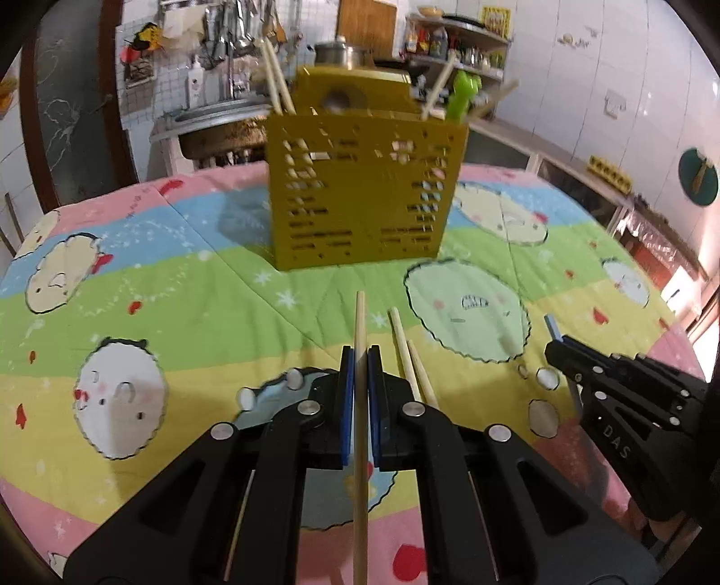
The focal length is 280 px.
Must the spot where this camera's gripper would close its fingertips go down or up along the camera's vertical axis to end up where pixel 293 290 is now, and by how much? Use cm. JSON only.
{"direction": "up", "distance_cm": 3.2}

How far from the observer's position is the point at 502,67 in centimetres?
129.3

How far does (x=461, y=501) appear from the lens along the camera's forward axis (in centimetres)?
4.2

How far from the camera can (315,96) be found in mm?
197

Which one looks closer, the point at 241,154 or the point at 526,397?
the point at 526,397

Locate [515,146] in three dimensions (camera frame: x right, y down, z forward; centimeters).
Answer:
(79.0, -71.4, 112.5)

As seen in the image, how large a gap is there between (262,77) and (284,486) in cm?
158.0

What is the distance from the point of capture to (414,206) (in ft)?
0.714

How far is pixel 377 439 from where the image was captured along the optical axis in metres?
0.069

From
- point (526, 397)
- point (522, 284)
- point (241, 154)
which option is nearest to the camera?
point (526, 397)

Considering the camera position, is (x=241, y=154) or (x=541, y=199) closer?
(x=541, y=199)

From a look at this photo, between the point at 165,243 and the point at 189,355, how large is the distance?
141 mm

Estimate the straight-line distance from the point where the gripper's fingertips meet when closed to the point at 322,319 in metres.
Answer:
0.071

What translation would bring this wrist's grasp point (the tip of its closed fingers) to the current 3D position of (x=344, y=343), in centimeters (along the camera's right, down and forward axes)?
(-1.0, 0.3, 5.2)

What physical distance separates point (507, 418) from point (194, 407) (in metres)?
0.200

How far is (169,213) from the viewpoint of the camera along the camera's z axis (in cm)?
26.6

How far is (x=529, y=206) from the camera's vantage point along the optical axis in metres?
0.367

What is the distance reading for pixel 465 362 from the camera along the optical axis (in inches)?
7.09

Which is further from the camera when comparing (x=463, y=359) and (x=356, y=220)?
(x=356, y=220)

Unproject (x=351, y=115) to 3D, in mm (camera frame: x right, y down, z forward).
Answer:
(-6, -110, 155)

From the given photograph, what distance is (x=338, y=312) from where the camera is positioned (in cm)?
20.0

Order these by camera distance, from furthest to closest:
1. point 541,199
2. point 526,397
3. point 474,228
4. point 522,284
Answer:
point 541,199
point 474,228
point 522,284
point 526,397

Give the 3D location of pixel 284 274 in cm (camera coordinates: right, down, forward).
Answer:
(-6.2, -1.0, 22.3)

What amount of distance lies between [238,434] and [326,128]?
0.172 metres

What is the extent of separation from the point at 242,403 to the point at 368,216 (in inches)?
6.36

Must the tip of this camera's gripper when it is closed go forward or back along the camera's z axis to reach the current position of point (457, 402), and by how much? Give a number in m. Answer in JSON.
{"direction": "forward", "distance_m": 0.028}

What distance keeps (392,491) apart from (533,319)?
186 millimetres
